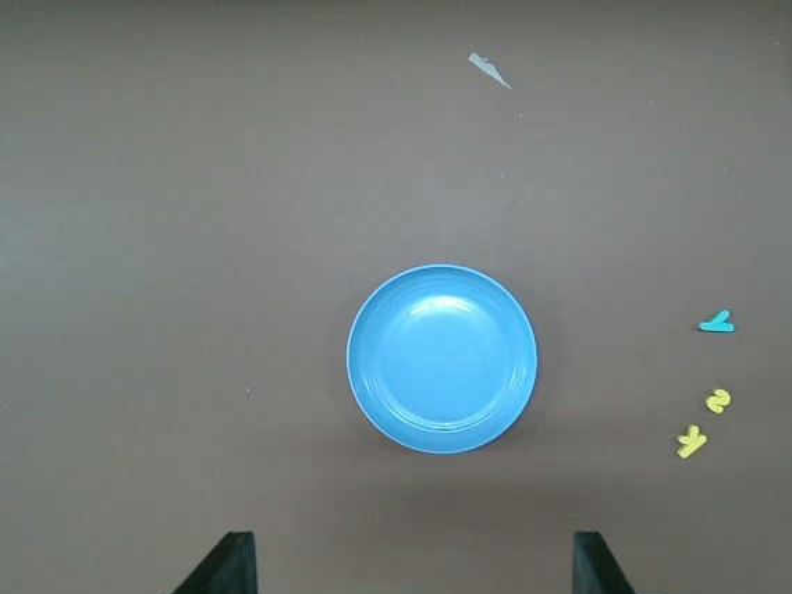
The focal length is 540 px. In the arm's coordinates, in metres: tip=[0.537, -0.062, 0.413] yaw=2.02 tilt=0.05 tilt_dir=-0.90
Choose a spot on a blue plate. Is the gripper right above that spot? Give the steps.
Blue plate: at (440, 348)
Where the gripper would land: (460, 359)
Offset right in the image ≈ -0.022 m
Offset up in the image ≈ 0.013 m
Image right, in the arm's axes = (cos(yaw), sin(yaw)) = (cos(2.02), sin(2.02)) = (-0.434, 0.901)
Image up, in the arm's axes = (-sin(yaw), cos(yaw)) = (-0.901, -0.434)
Move = offset right · image right + offset up · image up = -0.022 · (-0.434, 0.901) + 0.013 · (-0.901, -0.434) = (-0.002, -0.025) m
Target = tip + move = (0.537, -0.062) + (-0.002, -0.025) = (0.535, -0.087) m
Length of the move = √((-0.002)² + (-0.025)²) = 0.025 m
Lined up (within 0.02 m)? 0.025 ≥ 0.02, so no
